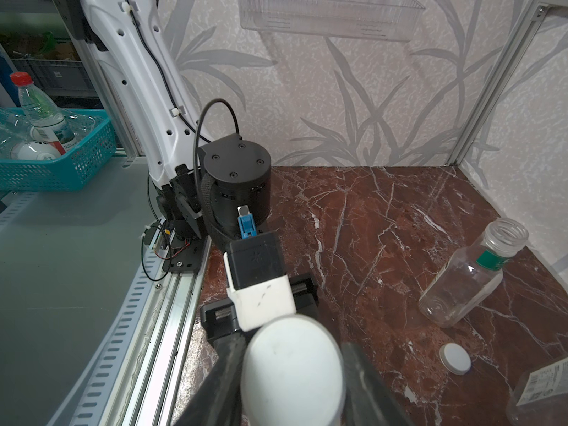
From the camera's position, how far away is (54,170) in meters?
0.582

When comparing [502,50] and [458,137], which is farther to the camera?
[458,137]

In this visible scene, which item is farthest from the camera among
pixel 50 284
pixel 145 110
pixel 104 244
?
pixel 104 244

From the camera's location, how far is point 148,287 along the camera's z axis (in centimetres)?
45.5

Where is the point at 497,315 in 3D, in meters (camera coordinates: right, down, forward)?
(0.383, 0.172, 0.416)

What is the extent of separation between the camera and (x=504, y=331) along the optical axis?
398mm

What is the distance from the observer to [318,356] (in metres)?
0.086

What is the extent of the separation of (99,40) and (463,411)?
650 mm

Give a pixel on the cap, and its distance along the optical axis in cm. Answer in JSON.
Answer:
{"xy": [291, 361], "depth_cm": 8.5}

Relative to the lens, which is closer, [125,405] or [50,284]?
[125,405]

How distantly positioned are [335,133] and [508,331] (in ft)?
1.921

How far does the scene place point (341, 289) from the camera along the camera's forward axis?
1.487 ft

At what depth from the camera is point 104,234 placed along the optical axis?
21.29 inches

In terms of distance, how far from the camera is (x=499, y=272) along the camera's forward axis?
31.1 centimetres

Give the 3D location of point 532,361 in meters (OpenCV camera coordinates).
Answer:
(0.398, 0.220, 0.368)

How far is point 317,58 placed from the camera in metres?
0.607

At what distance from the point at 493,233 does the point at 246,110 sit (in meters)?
0.627

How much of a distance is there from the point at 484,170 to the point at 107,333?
95.9cm
